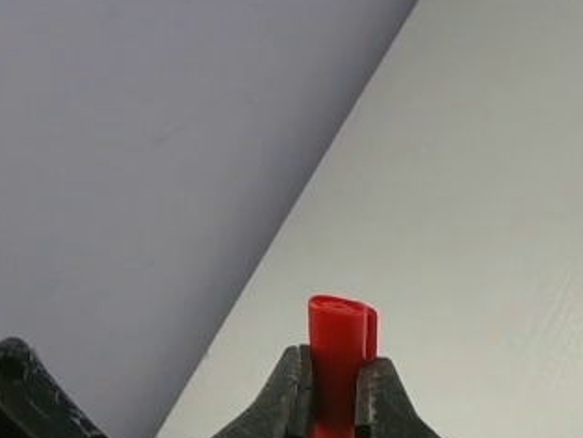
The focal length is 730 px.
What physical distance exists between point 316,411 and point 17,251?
653mm

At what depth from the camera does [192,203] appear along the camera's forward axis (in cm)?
80.4

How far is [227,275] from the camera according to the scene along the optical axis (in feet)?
2.705

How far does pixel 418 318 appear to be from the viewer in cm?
51.1

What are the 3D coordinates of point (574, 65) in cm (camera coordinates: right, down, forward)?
(21.0, -11.4, 53.2)

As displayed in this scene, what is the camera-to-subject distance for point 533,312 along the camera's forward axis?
42.5 centimetres

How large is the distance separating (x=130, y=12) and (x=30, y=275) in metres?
0.279

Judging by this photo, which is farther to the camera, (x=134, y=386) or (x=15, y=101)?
(x=134, y=386)

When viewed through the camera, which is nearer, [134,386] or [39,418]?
[39,418]

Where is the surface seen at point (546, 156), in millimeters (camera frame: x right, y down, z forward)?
(178, -44, 498)

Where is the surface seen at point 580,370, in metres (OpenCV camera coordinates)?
(0.155, 0.081, 0.372)

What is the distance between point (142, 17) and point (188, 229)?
0.716 ft

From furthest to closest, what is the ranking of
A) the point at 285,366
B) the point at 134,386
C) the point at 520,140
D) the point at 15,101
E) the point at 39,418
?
the point at 134,386
the point at 15,101
the point at 520,140
the point at 39,418
the point at 285,366

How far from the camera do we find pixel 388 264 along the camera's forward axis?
0.583 m

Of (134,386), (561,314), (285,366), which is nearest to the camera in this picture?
(285,366)

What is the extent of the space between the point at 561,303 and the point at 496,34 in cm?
32.2

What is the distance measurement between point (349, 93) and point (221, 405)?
39.8cm

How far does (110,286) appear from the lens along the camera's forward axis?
774 millimetres

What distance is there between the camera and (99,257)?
2.519 ft

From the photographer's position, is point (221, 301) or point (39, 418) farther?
point (221, 301)

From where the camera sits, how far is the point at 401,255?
0.575 meters

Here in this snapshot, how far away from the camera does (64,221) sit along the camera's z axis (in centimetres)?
75.3

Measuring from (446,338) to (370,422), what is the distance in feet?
1.275
